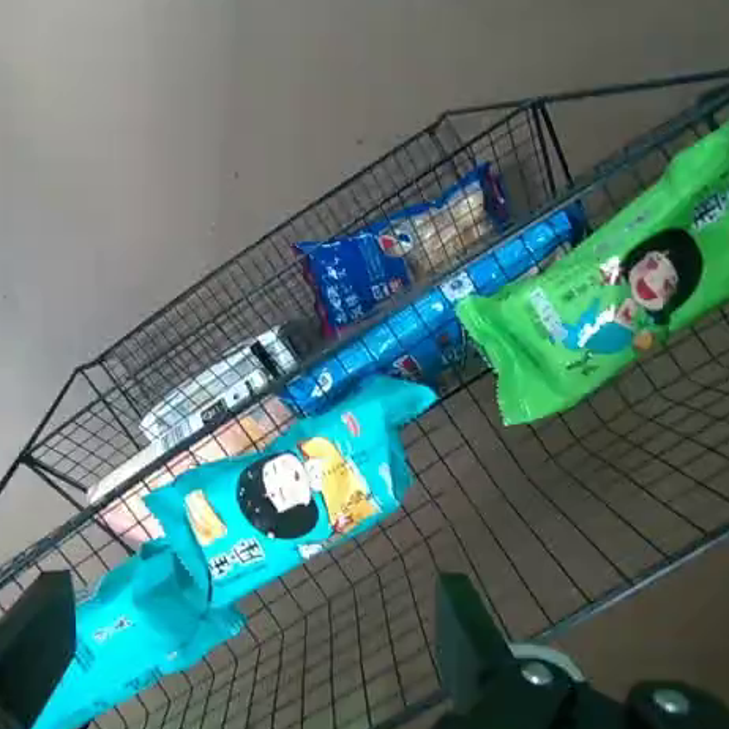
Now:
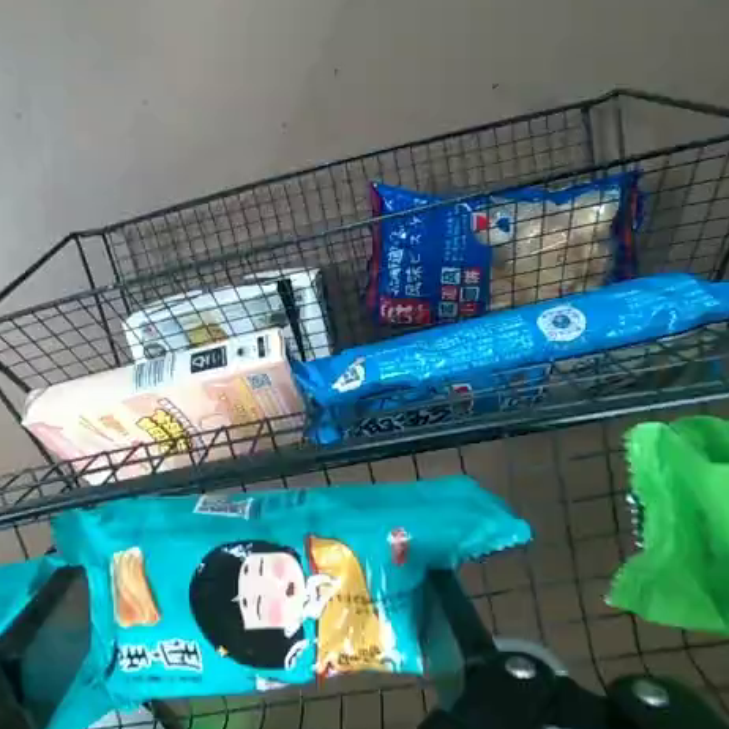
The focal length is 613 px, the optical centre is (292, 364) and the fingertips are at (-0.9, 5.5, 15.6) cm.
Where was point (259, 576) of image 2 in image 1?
[275, 474]
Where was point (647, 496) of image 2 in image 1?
[482, 338]
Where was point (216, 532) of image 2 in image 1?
[243, 460]
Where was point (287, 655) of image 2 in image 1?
[311, 523]
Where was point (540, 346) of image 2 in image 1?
[448, 306]
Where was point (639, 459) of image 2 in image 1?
[469, 320]
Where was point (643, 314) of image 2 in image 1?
[508, 257]
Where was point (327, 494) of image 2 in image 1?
[303, 420]
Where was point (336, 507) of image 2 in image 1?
[310, 418]
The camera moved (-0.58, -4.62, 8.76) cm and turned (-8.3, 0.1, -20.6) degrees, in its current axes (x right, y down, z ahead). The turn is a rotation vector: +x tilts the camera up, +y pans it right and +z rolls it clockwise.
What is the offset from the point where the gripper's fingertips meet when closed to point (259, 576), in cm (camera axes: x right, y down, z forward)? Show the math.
Same point in image 1: (275, 474)
Lens distortion: small
Corrected for the turn = (275, 474) rotated by (8.3, -0.1, 20.6) degrees = (253, 373)
Shift in y = 373 - 576 = -203 px
Pixels from centre = 373 - 364 = 9 px
Depth = (focal length × move down - pixels from centre × move ahead) / shift = (613 × (-4.62) - 9 × 8.76) / (-203) = (-2832.06 - 78.84) / (-203) = -2910.9 / (-203) = 14.3 cm
Right of the camera = (x - centre x) × depth / focal length = (259 - 292) × 14.3 / 613 = -0.8 cm
Down from the camera = (y - centre y) × depth / focal length = (576 - 364) × 14.3 / 613 = 4.9 cm
From the fingertips = (right, down, depth) - fingertips = (-0.8, 4.9, 14.3) - (-0.9, 5.5, 15.6) = (0.1, -0.6, -1.3) cm
Is that point where the fingertips would close? yes
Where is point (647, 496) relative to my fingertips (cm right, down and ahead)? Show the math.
Same point in image 1: (482, 338)
Lens distortion: small
Corrected for the turn = (482, 338) rotated by (8.3, -0.1, 20.6) degrees = (495, 319)
Shift in y = 319 - 496 = -177 px
Pixels from centre = 319 - 364 = -45 px
Depth = (focal length × move down - pixels from centre × move ahead) / shift = (613 × (-4.62) - (-45) × 8.76) / (-177) = (-2832.06 - (-394.2)) / (-177) = -2437.86 / (-177) = 13.8 cm
Right of the camera = (x - centre x) × depth / focal length = (647 - 292) × 13.8 / 613 = 8.0 cm
Down from the camera = (y - centre y) × depth / focal length = (496 - 364) × 13.8 / 613 = 3.0 cm
From the fingertips = (right, down, depth) - fingertips = (8.0, 3.0, 13.8) - (-0.9, 5.5, 15.6) = (8.9, -2.5, -1.8) cm
Is that point where the fingertips would close? no
